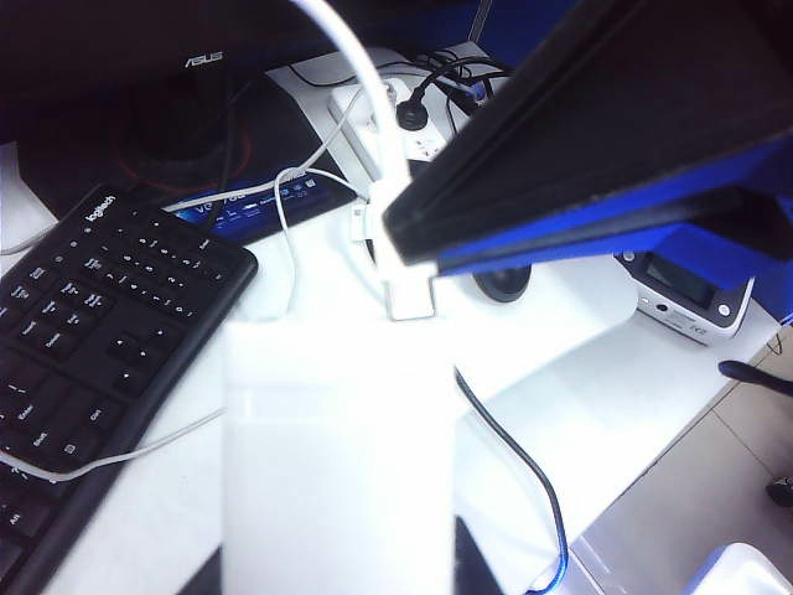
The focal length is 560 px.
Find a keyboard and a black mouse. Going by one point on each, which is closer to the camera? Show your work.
Keyboard: at (112, 306), depth ≈ 40.5 cm
Black mouse: at (502, 285), depth ≈ 52.5 cm
Depths: 40.5 < 52.5
Answer: keyboard
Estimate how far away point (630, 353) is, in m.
0.577
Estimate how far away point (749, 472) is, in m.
1.432
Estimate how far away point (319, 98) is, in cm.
62.0
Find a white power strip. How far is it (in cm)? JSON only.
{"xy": [423, 143], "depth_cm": 58.6}
